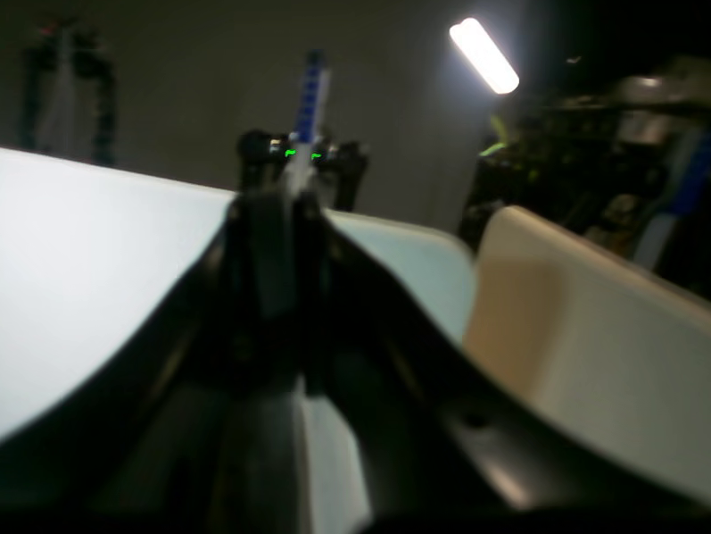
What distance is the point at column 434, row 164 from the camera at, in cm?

267.0

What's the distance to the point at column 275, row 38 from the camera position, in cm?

246.7

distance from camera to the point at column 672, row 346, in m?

0.519

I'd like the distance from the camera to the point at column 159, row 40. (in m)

2.428

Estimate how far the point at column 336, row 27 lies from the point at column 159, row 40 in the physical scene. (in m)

0.930

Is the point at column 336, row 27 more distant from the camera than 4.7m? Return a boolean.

false

